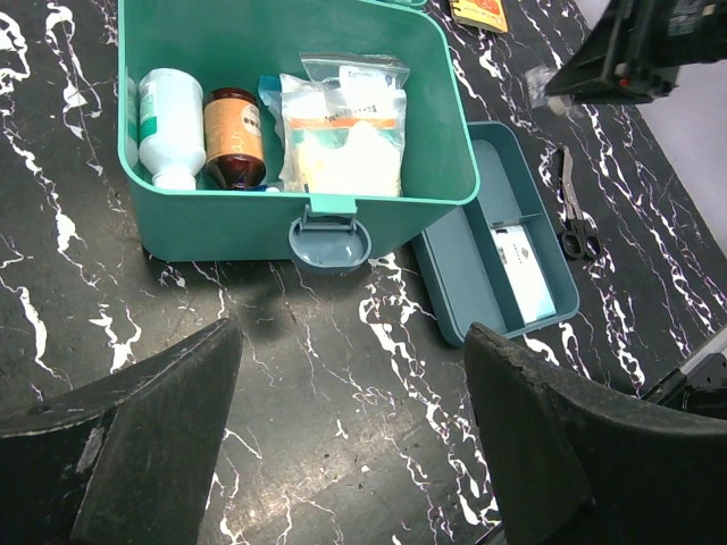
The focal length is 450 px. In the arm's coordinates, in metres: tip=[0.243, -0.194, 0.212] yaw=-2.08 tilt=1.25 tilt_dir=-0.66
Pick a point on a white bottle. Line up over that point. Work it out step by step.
White bottle: pixel (170, 95)
Where the gripper would land: (245, 386)
Gap right in the image ≈ -0.078 m
Gap up in the image ≈ 0.195 m
Image right, in the arm's axes = (cos(yaw), sin(yaw)) = (cos(-2.08), sin(-2.08)) = (-0.487, -0.873)
Image up, in the arm's axes = (-sin(yaw), cos(yaw)) = (0.873, -0.487)
Move = gap right · image right + gap up · image up = -0.078 · (-0.487, -0.873) + 0.195 · (0.873, -0.487) = (0.208, -0.027) m
Target = tip + move = (0.243, -0.194) + (0.208, -0.027) = (0.451, -0.221) m
Length of the move = √(0.208² + (-0.027)²) = 0.210 m
Already lined up (within 0.02 m)? 0.210 ≥ 0.02, so no
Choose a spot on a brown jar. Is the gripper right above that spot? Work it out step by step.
Brown jar: pixel (235, 164)
Where the gripper would land: (245, 386)
Gap right in the image ≈ -0.027 m
Gap up in the image ≈ 0.153 m
Image right, in the arm's axes = (cos(yaw), sin(yaw)) = (cos(-2.08), sin(-2.08)) = (-0.487, -0.873)
Image up, in the arm's axes = (-sin(yaw), cos(yaw)) = (0.873, -0.487)
Move = gap right · image right + gap up · image up = -0.027 · (-0.487, -0.873) + 0.153 · (0.873, -0.487) = (0.147, -0.051) m
Target = tip + move = (0.243, -0.194) + (0.147, -0.051) = (0.390, -0.245) m
Length of the move = √(0.147² + (-0.051)²) = 0.156 m
Lined up (within 0.02 m)? 0.156 ≥ 0.02, so no
